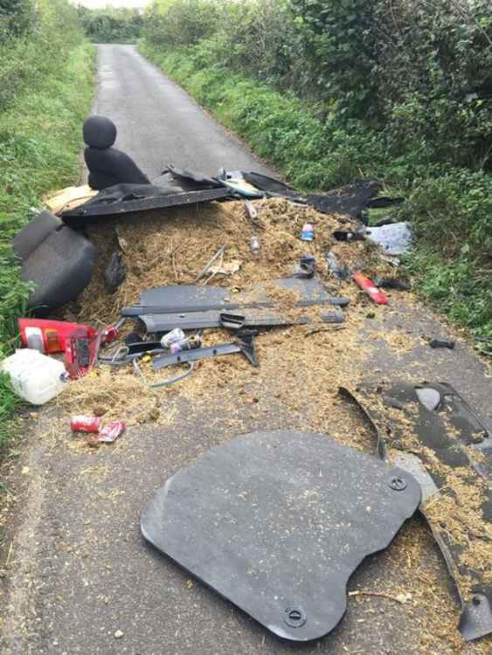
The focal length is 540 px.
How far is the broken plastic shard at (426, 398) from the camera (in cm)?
368.8
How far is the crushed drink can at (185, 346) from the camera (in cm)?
422.7
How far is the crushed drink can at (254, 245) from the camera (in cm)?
541.8
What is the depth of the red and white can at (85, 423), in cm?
342.2
